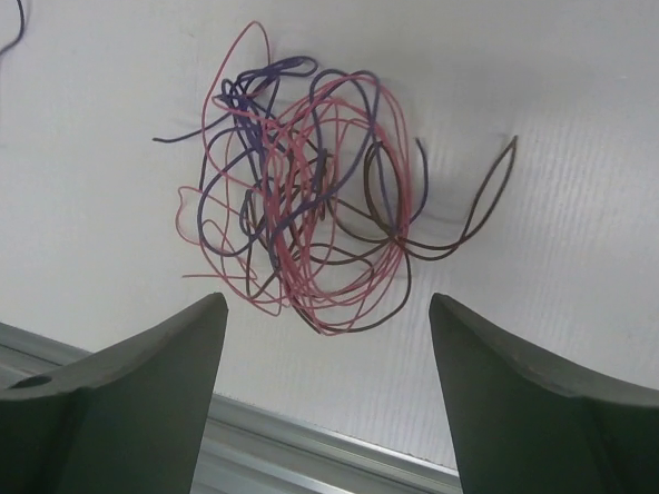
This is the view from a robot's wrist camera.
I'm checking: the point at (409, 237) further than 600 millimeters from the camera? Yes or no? no
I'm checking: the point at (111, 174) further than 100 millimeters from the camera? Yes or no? yes
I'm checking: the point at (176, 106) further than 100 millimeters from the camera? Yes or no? yes
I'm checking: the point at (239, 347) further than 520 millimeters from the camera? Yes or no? no
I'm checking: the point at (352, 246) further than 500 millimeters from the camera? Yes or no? no
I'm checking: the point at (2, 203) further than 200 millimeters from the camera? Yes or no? yes
